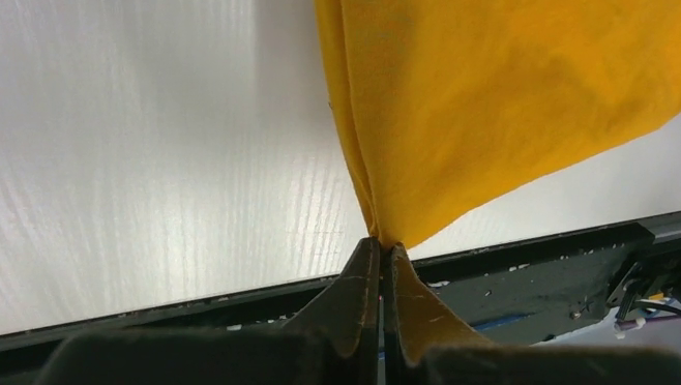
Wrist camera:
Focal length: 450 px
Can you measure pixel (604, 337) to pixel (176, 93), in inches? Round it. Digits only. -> 19
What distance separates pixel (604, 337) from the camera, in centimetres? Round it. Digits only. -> 45
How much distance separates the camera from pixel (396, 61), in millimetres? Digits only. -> 152
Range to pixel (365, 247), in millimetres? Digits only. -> 134
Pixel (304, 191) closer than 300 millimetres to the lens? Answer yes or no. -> Yes.
